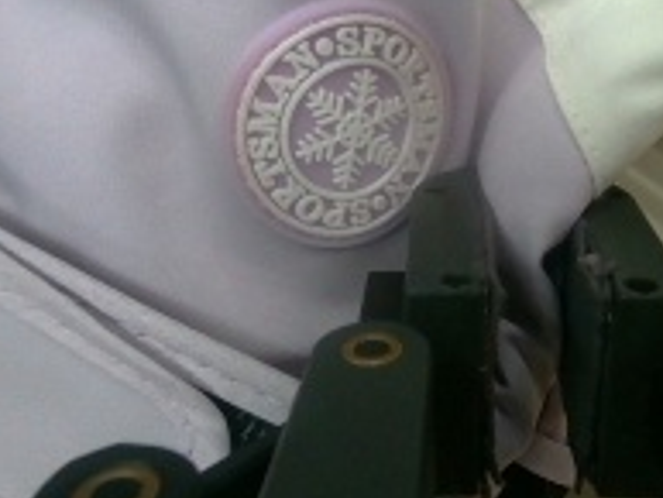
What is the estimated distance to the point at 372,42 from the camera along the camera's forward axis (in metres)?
0.089

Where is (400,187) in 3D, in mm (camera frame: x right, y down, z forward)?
(9, -8, 100)

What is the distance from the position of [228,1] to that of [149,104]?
0.052 feet

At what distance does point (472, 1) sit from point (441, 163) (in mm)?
23

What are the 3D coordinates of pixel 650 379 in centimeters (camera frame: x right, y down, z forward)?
(3.3, 1.4, 7.4)

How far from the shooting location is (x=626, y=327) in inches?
2.86

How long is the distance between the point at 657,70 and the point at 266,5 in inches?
1.85

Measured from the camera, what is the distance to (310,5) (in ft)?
0.287

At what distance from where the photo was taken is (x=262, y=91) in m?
0.091

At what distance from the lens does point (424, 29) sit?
0.090 metres

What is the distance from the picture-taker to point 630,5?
0.085m

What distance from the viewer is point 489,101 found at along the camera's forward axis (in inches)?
3.81

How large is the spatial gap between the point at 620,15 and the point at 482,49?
0.69 inches

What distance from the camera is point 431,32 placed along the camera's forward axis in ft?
0.298

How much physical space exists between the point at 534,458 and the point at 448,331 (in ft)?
0.109

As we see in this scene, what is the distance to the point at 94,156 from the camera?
9.5 centimetres

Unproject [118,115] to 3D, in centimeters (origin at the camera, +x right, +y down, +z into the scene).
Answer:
(-2.5, -1.6, 9.4)

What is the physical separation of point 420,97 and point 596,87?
0.072 feet
